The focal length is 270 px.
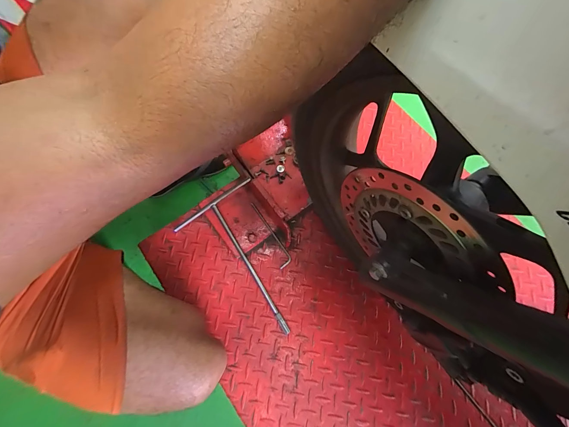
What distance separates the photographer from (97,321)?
36.2 centimetres

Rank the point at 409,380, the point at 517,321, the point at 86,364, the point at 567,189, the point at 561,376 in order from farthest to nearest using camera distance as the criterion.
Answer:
the point at 409,380
the point at 86,364
the point at 517,321
the point at 561,376
the point at 567,189

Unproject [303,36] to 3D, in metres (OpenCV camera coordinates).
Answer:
(0.008, -0.076, 0.116)

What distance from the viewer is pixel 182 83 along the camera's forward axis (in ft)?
0.378

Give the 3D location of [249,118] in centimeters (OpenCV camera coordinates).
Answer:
(-1.6, -4.5, 12.9)

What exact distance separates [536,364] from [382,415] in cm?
40.1

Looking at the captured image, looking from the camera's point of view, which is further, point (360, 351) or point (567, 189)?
point (360, 351)

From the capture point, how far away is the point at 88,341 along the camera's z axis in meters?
0.349

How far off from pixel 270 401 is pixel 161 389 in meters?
0.214

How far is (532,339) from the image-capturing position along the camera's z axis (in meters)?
0.181

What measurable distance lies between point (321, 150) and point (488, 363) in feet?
0.996

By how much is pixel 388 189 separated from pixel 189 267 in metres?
0.428

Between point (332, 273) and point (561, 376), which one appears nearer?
point (561, 376)

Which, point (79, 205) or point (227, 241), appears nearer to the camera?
point (79, 205)

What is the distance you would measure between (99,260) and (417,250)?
1.519ft

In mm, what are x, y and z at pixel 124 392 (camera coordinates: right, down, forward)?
(-207, 232, 350)

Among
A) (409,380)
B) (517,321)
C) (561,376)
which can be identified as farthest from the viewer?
(409,380)

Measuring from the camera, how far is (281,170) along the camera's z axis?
0.608 metres

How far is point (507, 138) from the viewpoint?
0.122 meters

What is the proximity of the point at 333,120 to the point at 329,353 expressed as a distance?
419 mm

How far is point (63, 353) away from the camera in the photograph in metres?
0.342

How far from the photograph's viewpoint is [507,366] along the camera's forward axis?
219mm

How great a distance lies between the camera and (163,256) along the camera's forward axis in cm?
55.5
